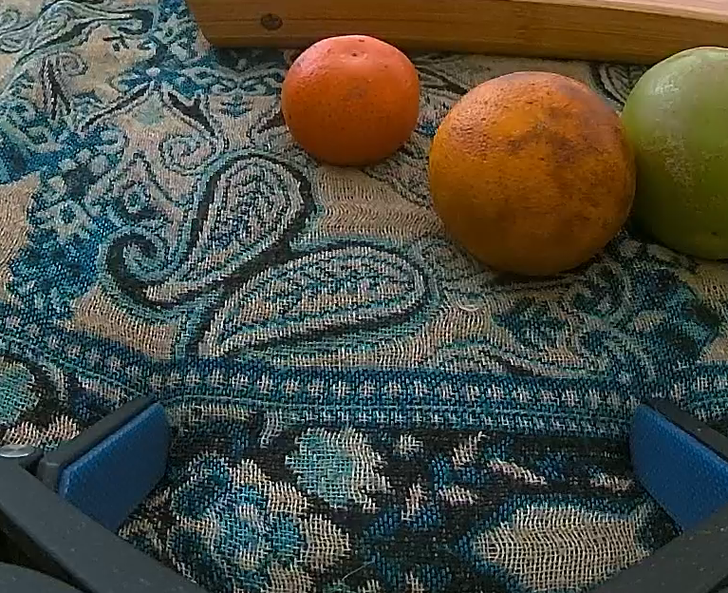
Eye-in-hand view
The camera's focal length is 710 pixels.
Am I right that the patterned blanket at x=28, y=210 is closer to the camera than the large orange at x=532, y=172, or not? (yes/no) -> No.
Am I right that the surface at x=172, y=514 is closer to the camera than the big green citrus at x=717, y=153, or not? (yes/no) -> Yes.
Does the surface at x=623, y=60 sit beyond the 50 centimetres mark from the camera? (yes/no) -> No.
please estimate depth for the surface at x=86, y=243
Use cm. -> Roughly 18.1 centimetres.
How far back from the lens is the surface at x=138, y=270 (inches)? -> Roughly 6.9 inches.
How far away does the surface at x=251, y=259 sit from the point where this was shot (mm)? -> Roughly 177 millimetres.
